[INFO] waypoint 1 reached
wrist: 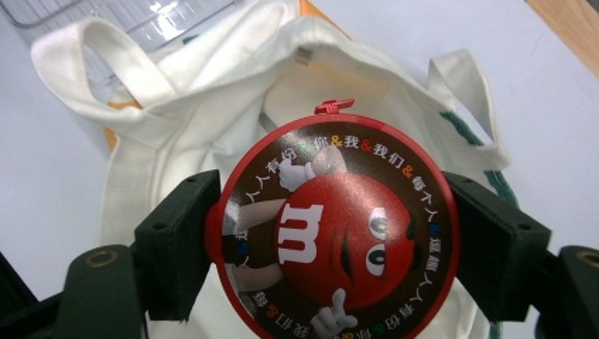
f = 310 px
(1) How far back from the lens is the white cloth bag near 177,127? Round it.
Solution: Looks like 20 cm.
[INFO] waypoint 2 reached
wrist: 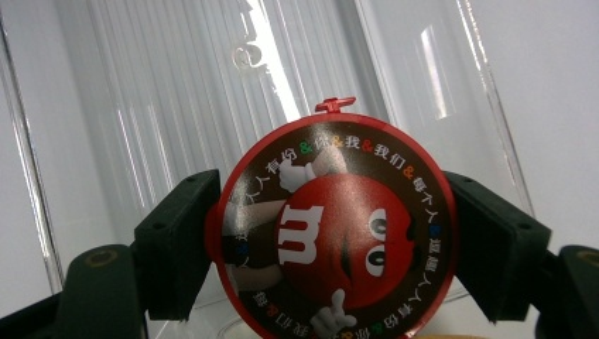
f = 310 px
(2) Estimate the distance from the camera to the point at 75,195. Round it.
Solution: Roughly 16 cm from the viewpoint.
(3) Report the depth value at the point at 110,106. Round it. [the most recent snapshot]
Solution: 17 cm from the camera.
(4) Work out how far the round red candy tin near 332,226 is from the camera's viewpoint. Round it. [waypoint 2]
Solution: Roughly 7 cm from the viewpoint.
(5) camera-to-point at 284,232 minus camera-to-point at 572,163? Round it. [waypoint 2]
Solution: Roughly -13 cm.
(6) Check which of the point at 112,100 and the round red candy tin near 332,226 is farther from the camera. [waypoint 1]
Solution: The point at 112,100 is further.
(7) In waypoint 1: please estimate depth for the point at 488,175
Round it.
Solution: About 19 cm from the camera.
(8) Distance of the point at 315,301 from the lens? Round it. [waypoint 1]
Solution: Around 7 cm.
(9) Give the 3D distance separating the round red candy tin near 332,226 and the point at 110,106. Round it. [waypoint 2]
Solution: Best guess: 15 cm.
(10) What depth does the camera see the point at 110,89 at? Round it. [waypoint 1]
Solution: Roughly 24 cm.
